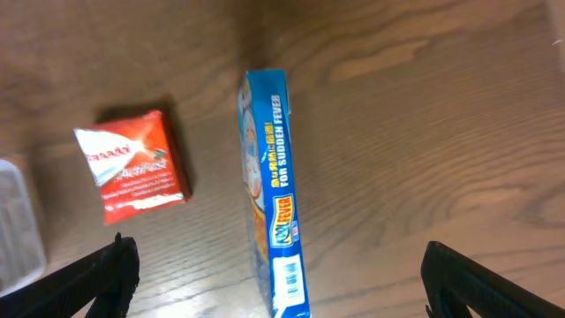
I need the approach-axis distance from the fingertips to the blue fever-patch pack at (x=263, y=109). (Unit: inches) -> 4.1 inches
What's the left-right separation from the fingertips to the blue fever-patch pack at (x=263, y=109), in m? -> 0.011 metres to the left
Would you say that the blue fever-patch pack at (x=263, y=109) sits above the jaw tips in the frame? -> yes
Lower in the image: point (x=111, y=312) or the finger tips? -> point (x=111, y=312)
